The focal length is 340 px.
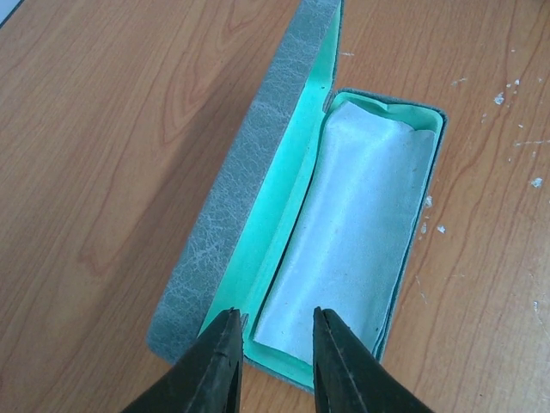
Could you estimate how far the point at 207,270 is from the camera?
107mm

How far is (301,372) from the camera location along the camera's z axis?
0.159 m

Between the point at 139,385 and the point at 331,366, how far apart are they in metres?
0.144

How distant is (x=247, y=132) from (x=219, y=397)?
8.4 centimetres

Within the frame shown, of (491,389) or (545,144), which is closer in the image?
(491,389)

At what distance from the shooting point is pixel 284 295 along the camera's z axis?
0.169m

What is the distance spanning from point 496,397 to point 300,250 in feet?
0.370

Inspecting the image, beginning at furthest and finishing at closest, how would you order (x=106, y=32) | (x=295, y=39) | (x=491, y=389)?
1. (x=106, y=32)
2. (x=491, y=389)
3. (x=295, y=39)

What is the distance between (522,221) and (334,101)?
0.122m

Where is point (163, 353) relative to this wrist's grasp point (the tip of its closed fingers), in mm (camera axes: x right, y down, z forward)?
(-34, 9, 6)

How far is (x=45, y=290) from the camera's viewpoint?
0.201 metres

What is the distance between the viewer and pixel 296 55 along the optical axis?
0.131 metres

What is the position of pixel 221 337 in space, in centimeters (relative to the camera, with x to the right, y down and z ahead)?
(-1.1, 2.9, 7.5)

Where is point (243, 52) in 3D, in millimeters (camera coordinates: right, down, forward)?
(-20, -111, 240)

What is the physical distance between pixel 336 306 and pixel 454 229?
7.7cm

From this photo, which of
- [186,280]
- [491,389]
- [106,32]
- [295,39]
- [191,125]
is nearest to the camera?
[186,280]

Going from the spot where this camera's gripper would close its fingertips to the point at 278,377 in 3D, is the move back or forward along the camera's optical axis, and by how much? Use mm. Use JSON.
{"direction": "forward", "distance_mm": 61}

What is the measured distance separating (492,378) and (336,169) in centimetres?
12.6

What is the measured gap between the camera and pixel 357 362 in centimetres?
6.4

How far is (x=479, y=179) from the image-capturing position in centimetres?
18.9

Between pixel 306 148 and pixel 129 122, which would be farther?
pixel 129 122

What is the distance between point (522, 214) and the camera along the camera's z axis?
7.06 inches

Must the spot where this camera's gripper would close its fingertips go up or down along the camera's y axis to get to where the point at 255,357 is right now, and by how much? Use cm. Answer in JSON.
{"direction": "down", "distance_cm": 3.7}

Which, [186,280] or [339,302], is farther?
[339,302]

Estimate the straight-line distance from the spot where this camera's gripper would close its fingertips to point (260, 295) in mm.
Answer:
74

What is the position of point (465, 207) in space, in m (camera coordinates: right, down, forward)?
(0.107, 0.000, 0.185)

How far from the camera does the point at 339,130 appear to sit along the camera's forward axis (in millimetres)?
190
